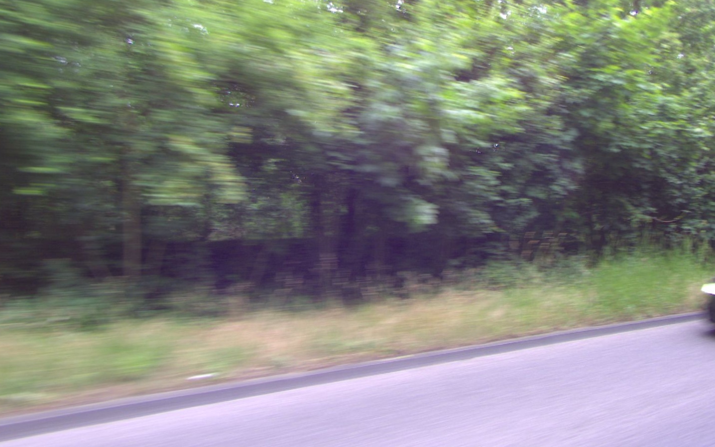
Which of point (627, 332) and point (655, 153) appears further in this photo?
point (655, 153)

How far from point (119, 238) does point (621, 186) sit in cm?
1104

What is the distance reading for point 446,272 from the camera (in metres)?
9.03

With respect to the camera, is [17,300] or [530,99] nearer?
[17,300]

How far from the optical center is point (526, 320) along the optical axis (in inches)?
258

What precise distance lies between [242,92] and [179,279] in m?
2.69

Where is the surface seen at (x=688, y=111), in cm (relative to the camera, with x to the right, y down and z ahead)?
(725, -235, 1090)

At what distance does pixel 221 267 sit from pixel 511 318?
459cm

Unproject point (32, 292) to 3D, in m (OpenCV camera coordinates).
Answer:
(-4.08, 0.84, 6.06)

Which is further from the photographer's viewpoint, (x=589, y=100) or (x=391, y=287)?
(x=589, y=100)

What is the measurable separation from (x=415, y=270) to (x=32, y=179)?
5776 millimetres

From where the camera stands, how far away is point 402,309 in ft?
21.8

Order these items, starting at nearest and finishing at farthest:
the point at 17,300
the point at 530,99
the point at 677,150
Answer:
1. the point at 17,300
2. the point at 530,99
3. the point at 677,150

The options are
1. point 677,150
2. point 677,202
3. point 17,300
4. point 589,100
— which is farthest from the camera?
point 677,202

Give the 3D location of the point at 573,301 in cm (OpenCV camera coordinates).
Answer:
(318, 110, 730)

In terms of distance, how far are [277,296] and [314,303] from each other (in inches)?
26.2

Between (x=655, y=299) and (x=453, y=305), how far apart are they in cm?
397

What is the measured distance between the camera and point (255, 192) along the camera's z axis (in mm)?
7930

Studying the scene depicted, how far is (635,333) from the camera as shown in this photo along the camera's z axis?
6.76 meters

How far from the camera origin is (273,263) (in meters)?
8.82

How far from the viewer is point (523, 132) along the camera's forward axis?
860 centimetres

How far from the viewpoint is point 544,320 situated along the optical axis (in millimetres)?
6661

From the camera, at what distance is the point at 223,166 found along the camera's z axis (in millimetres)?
4886
